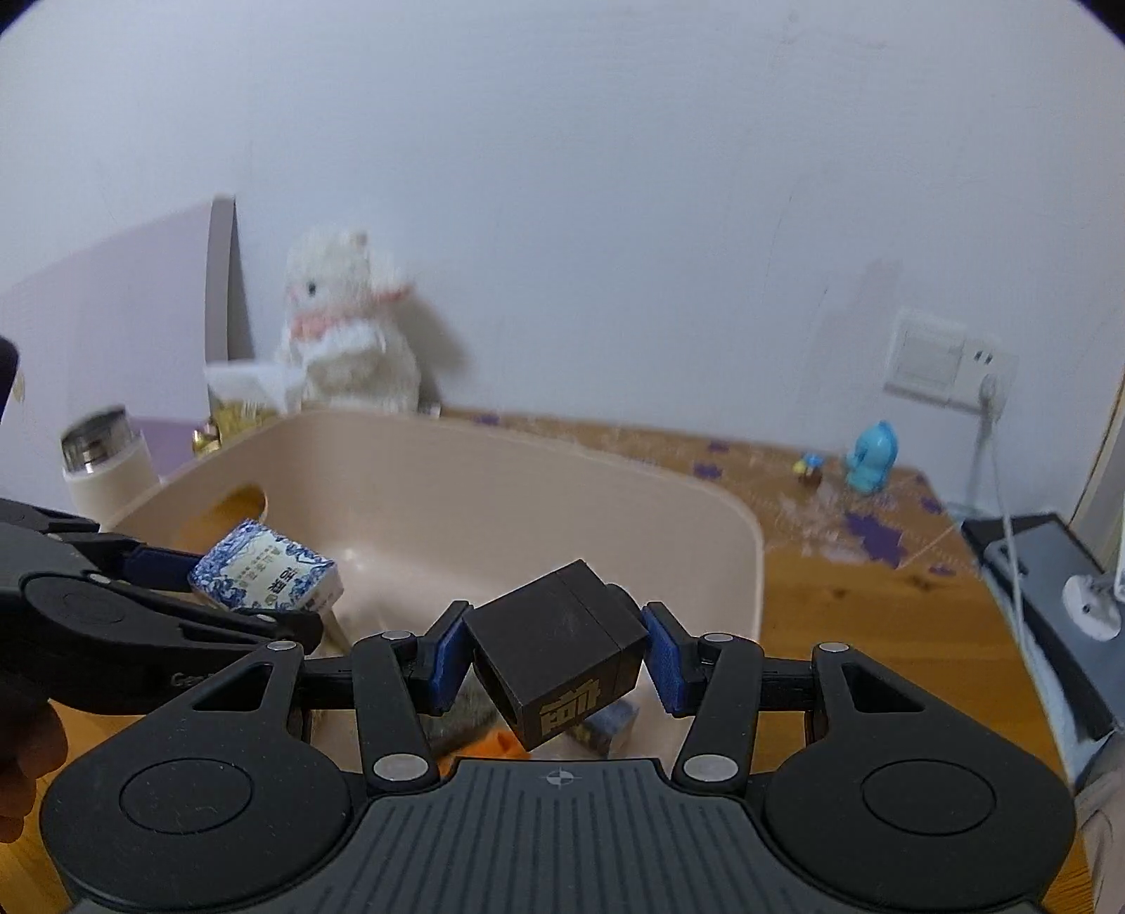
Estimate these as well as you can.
Where should a text box go to avoid covering the blue figurine, left or right?
left

Which way should the camera pan to bring the blue figurine to the middle of the frame: right or left?
right

